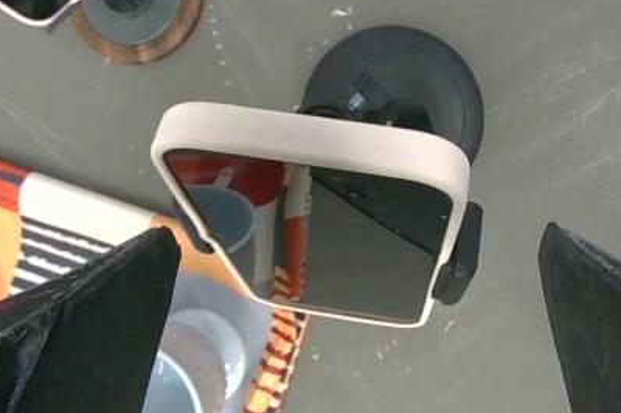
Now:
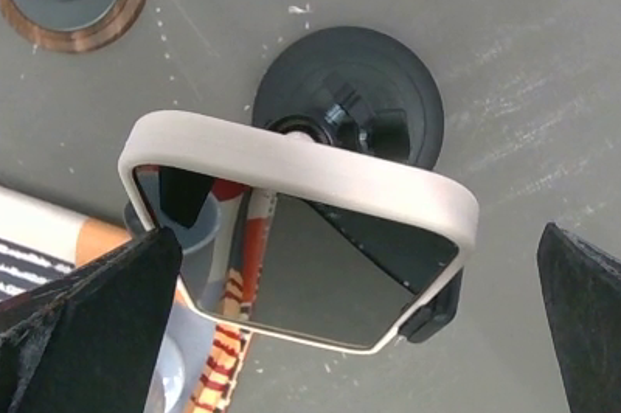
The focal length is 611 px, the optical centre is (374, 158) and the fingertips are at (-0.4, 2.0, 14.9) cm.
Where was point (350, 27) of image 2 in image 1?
[389, 26]
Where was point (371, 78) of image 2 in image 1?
[409, 73]
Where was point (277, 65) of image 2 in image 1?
[321, 66]
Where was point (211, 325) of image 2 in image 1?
[269, 311]
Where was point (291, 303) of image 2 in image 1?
[337, 286]
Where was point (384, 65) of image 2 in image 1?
[421, 60]
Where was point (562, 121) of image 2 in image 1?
[604, 108]
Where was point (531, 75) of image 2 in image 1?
[571, 63]
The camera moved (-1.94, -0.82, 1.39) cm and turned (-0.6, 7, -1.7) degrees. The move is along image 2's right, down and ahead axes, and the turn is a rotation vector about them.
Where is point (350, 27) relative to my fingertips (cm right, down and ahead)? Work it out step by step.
Same point in image 1: (389, 26)
Lens distortion: small
With the camera's turn undone = (389, 26) rotated by (0.6, -7, 1.7) degrees = (318, 18)
Parallax in x = 318 - 350 = -32 px
Pixels from centre = 318 - 374 = -56 px
Depth = (focal length * move right - pixels from centre * move ahead) / parallax = (611 * (-1.94) - (-56) * 1.39) / (-32) = (-1185.34 - (-77.84)) / (-32) = -1107.5 / (-32) = 34.6 cm
Right of the camera = (x - centre x) * depth / focal length = (350 - 374) * 34.6 / 611 = -1.4 cm
Down from the camera = (y - centre y) * depth / focal length = (27 - 158) * 34.6 / 611 = -7.4 cm
Offset = (right, down, depth) - fingertips = (-1.4, -7.4, 34.6) - (-0.4, 2.0, 14.9) = (-1.0, -9.4, 19.7) cm
Would closing now pinch that exact spot? no
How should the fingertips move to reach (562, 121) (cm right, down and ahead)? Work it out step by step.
Same point in image 1: (604, 108)
Lens distortion: small
With the camera's turn undone = (604, 108) rotated by (0.6, -7, 1.7) degrees = (524, 109)
Parallax in x = 524 - 562 = -38 px
Pixels from centre = 524 - 374 = 150 px
Depth = (focal length * move right - pixels from centre * move ahead) / parallax = (611 * (-1.94) - 150 * 1.39) / (-38) = (-1185.34 - 208.5) / (-38) = -1393.84 / (-38) = 36.7 cm
Right of the camera = (x - centre x) * depth / focal length = (562 - 374) * 36.7 / 611 = 11.3 cm
Down from the camera = (y - centre y) * depth / focal length = (121 - 158) * 36.7 / 611 = -2.2 cm
Offset = (right, down, depth) - fingertips = (11.3, -2.2, 36.7) - (-0.4, 2.0, 14.9) = (11.7, -4.2, 21.8) cm
Would closing now pinch that exact spot? no
